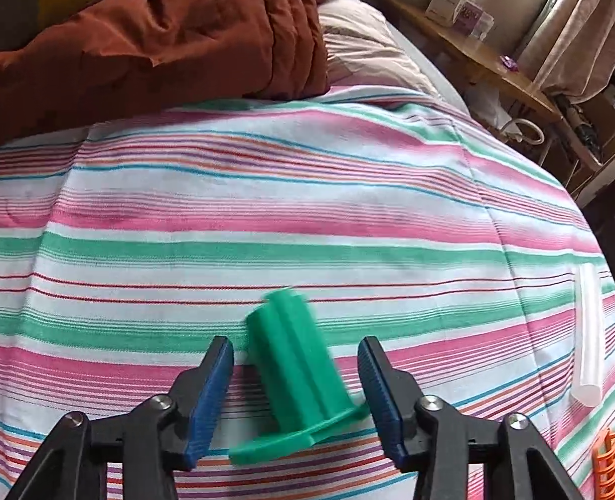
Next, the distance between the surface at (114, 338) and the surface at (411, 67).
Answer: 41 cm
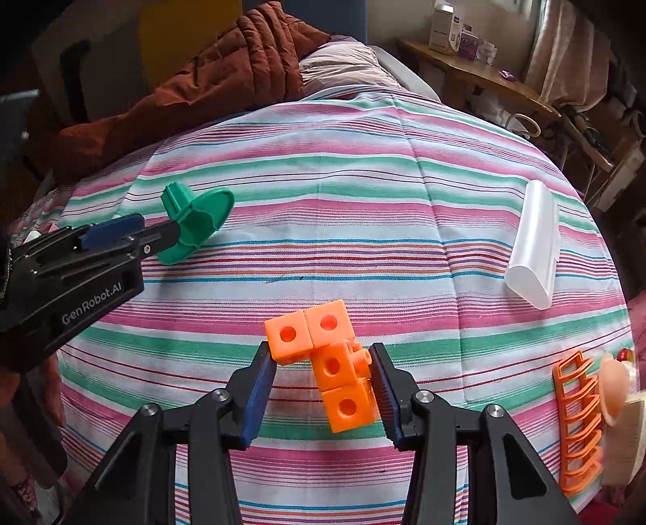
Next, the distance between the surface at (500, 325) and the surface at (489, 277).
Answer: 4 cm
